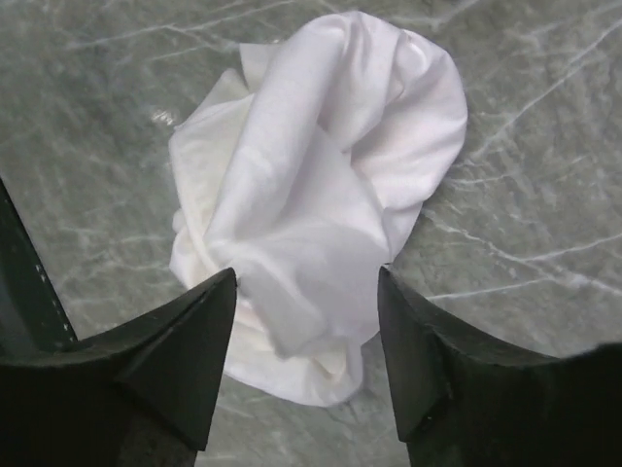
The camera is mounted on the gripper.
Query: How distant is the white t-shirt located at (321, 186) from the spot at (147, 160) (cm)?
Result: 20.6 centimetres
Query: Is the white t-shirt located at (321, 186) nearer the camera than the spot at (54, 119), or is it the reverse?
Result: The white t-shirt located at (321, 186)
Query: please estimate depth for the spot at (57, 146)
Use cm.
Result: 37.2 centimetres
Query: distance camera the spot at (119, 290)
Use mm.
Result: 362 millimetres
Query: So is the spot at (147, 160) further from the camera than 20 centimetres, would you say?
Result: Yes
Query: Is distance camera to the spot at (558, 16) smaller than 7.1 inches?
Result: No
